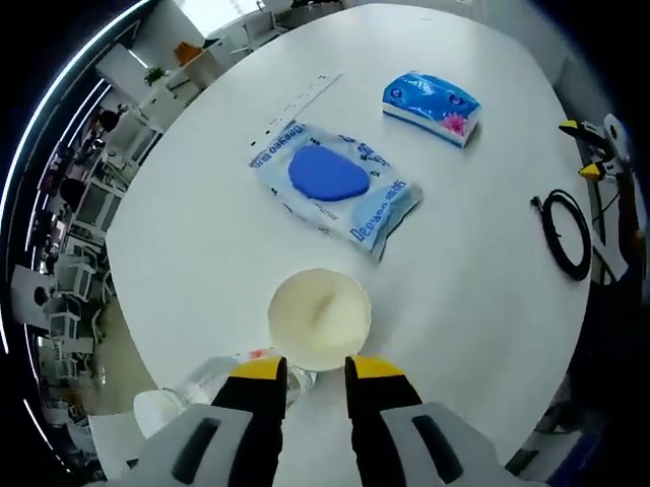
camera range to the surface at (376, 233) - 21.1 cm
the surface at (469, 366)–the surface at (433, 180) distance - 22.4 cm
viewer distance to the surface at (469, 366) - 16.5 cm
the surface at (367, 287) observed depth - 22.2 cm
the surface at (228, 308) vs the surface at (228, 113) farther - the surface at (228, 113)
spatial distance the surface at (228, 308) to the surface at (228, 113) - 48.2 cm
